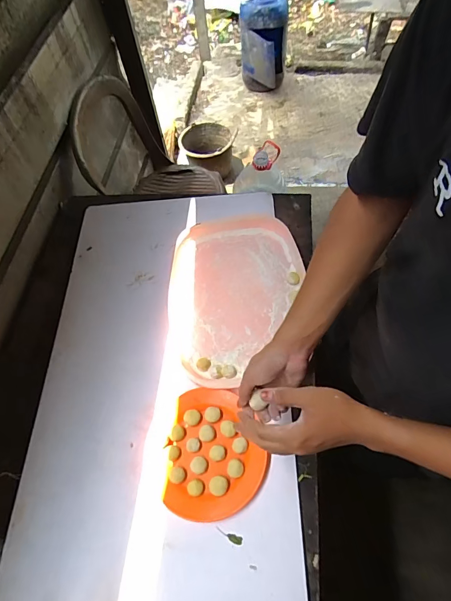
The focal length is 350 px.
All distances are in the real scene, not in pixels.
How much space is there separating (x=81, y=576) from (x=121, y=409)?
0.911 ft

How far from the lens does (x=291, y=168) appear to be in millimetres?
2186

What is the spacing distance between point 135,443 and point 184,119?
2.448m

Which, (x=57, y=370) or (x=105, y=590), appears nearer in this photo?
(x=105, y=590)

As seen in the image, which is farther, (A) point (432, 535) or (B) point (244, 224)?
(A) point (432, 535)

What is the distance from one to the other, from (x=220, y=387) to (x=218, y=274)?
0.265 metres

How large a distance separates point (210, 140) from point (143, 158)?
64.5cm

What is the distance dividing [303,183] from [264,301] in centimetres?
152.3

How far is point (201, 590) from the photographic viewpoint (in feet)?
1.890

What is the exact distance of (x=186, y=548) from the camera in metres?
0.606

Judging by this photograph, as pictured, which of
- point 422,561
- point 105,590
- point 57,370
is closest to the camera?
point 105,590

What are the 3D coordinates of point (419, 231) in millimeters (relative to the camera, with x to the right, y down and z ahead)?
(177, -63, 318)

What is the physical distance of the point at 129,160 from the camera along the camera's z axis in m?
1.560

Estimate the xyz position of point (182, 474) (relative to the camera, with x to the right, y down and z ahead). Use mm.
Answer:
(-77, 315, 646)

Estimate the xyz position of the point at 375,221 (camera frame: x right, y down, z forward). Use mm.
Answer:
(183, -97, 425)

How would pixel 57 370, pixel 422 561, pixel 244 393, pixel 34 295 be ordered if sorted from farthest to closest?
pixel 422 561, pixel 34 295, pixel 57 370, pixel 244 393

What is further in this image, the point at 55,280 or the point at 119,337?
the point at 55,280

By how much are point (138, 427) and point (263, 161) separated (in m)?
1.191

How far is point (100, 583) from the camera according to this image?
0.599 m

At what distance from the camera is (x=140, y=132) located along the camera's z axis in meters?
1.384

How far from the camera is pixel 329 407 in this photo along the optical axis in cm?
42.6

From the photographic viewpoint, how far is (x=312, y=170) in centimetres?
218.2

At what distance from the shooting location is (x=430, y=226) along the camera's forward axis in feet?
0.962
